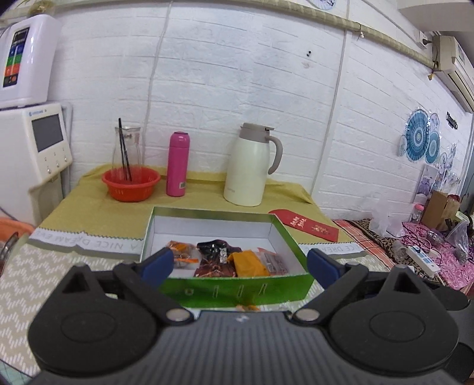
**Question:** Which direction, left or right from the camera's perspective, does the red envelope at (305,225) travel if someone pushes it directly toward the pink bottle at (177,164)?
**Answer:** left

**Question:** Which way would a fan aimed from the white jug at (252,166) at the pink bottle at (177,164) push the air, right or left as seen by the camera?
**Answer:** left

